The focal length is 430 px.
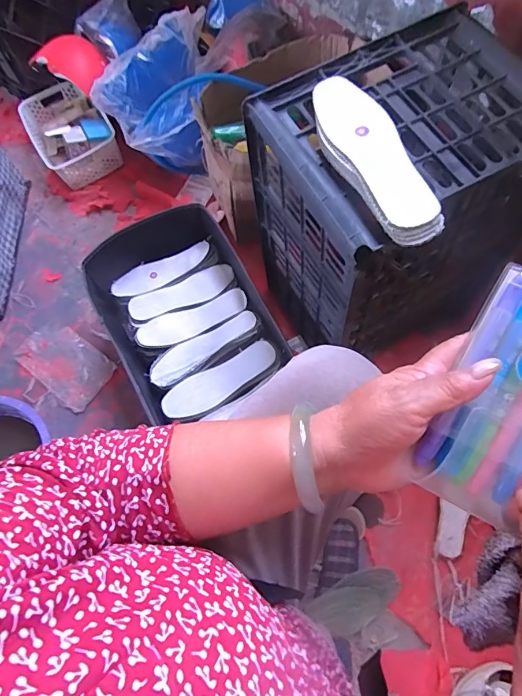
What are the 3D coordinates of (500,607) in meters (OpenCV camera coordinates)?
(0.144, 0.156, 0.256)

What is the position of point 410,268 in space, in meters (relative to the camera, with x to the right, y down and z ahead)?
(0.202, -0.107, 0.574)

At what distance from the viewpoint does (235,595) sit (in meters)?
0.260

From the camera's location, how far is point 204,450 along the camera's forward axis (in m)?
0.295

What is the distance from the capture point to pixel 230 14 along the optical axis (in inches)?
42.26

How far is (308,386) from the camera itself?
1.234 ft

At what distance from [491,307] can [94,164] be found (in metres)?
1.126

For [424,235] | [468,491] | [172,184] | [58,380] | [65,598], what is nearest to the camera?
[65,598]

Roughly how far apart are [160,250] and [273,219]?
0.303 m

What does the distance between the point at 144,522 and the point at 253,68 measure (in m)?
0.911

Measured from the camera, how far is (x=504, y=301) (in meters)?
0.269

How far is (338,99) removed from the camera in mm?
496

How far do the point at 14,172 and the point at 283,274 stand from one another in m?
0.775

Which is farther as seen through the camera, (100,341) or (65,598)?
(100,341)

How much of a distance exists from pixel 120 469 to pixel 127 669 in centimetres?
12.7

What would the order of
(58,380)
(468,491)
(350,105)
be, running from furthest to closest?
(58,380) > (350,105) > (468,491)

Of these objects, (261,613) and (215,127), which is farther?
(215,127)

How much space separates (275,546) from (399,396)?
216 millimetres

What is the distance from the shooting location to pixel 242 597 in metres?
0.263

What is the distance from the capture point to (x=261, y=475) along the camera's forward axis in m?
0.280

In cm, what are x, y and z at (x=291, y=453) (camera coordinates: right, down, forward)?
(2.0, 7.0, 28.0)

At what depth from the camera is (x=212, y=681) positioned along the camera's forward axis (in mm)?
210

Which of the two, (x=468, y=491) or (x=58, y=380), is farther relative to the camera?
(x=58, y=380)
